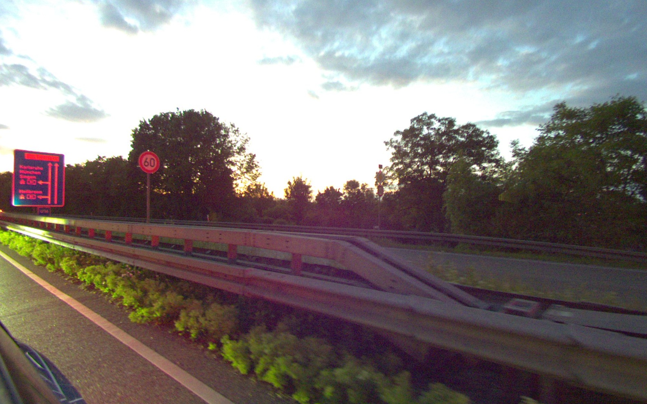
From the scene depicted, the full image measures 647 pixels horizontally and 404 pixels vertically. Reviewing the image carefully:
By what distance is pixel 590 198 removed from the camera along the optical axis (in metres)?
16.3

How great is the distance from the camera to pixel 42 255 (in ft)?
29.7

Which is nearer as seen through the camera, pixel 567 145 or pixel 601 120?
pixel 601 120

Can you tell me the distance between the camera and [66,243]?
30.3 ft

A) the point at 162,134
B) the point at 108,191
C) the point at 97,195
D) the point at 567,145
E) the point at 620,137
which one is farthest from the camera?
the point at 97,195

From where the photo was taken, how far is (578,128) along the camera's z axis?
13793 mm

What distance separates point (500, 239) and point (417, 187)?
1473 cm

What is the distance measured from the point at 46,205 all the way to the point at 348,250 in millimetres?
19342

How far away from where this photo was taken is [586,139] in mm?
14294

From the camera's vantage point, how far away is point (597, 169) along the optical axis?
13.9 m

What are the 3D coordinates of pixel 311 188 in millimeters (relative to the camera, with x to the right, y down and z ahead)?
(-1412, -1528, 41022)

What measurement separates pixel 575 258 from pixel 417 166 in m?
23.8

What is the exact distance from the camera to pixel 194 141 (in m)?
31.2

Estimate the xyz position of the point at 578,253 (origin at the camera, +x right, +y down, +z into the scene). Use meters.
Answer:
(8.81, 1.73, 11.96)

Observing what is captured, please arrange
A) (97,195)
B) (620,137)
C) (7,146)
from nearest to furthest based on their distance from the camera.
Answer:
(620,137)
(7,146)
(97,195)

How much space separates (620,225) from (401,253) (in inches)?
358

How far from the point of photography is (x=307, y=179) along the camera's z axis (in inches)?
1683

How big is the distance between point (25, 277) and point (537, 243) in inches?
716

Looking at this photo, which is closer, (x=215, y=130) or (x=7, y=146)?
(x=7, y=146)

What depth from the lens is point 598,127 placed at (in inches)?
513

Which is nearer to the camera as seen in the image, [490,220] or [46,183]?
[490,220]

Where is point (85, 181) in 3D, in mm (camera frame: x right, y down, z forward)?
(-37217, -3101, 53633)

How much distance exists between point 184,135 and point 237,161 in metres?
5.39
